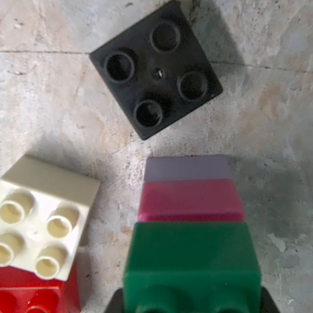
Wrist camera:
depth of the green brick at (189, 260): 8.0 centimeters.
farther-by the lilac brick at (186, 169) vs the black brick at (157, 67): 2.2 centimeters.
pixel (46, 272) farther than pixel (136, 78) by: 2.5 centimeters.
